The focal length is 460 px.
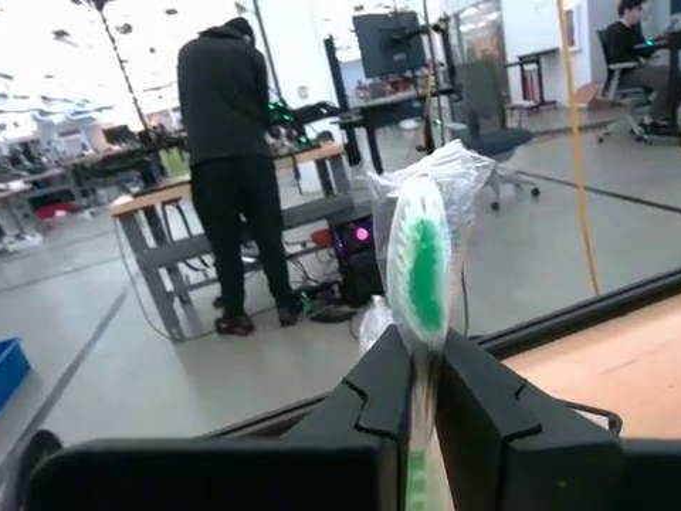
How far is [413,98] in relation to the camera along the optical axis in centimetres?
304.5

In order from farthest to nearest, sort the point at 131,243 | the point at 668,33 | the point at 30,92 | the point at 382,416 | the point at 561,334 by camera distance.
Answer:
the point at 30,92 > the point at 668,33 > the point at 131,243 > the point at 561,334 > the point at 382,416

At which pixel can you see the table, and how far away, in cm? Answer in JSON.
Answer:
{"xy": [169, 195], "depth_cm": 242.1}

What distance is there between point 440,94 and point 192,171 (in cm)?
174.8

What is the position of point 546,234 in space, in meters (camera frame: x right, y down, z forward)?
(1.313, -0.131, 2.827)

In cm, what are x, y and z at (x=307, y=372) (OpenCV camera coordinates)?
(-14.4, 51.8, 204.4)

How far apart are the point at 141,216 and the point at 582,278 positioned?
2.538 meters

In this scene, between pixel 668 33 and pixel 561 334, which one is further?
pixel 668 33

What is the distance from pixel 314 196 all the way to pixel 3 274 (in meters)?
4.047

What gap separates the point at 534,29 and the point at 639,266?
163.58 inches

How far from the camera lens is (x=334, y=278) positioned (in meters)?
2.683

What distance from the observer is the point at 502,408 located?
0.065 metres

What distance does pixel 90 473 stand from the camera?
3.7 cm

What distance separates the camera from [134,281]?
12.870 feet

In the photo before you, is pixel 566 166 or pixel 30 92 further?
pixel 30 92

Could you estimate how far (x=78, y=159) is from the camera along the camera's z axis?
530.2 centimetres

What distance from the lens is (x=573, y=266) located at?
7.741ft

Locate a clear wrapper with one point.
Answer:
(416,263)

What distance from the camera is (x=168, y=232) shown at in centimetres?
301.6
